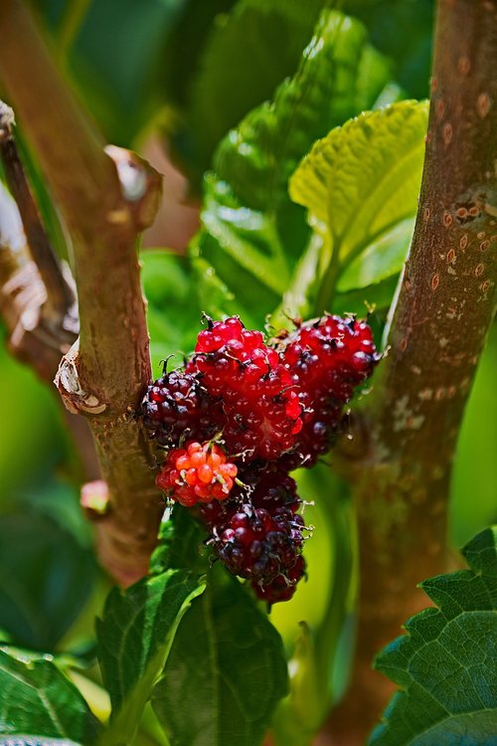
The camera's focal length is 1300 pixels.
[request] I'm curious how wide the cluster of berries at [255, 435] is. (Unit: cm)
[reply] 3.5
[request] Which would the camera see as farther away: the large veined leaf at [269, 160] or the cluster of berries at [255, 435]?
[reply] large veined leaf
